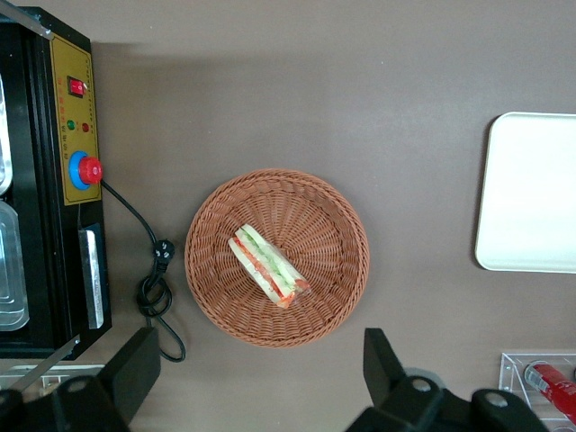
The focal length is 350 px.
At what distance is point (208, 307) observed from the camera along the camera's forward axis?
0.568m

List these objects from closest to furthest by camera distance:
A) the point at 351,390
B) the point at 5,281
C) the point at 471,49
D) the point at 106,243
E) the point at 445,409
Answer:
the point at 445,409, the point at 5,281, the point at 471,49, the point at 106,243, the point at 351,390

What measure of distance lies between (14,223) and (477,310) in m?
0.747

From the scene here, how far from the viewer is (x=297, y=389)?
65.0 centimetres

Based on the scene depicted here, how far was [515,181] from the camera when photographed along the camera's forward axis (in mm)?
582

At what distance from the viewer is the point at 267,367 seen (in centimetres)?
64.4

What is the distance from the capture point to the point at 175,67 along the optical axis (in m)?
0.562

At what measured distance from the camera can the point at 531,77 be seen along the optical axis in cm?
55.9

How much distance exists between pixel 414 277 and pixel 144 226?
479 millimetres

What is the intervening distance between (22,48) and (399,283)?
2.097 feet

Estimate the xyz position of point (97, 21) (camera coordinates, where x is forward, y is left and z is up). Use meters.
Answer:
(0.552, 0.307, 0.318)

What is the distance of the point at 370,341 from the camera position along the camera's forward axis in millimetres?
135

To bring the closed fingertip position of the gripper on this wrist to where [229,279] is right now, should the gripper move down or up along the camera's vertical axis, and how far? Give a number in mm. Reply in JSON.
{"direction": "down", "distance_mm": 49}

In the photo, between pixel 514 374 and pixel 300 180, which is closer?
pixel 300 180

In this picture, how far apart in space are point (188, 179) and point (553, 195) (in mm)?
616

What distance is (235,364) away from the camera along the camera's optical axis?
0.643 meters

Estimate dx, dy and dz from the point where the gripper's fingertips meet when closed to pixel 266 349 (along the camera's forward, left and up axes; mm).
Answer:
(474, 31, -184)

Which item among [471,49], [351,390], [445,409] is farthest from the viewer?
[351,390]

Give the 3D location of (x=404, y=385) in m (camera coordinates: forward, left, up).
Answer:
(0.104, -0.034, -0.050)

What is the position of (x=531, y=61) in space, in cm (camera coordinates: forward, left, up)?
(55.5, -38.5, 25.5)

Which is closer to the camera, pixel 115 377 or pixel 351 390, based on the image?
pixel 115 377

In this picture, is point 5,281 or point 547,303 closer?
point 5,281

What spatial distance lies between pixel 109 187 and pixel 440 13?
608mm

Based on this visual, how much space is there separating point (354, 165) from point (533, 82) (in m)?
0.315

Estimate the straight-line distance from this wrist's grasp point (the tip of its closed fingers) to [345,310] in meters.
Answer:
0.424

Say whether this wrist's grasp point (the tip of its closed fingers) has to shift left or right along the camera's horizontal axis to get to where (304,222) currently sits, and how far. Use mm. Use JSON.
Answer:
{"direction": "right", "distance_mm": 36}

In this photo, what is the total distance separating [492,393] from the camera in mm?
97
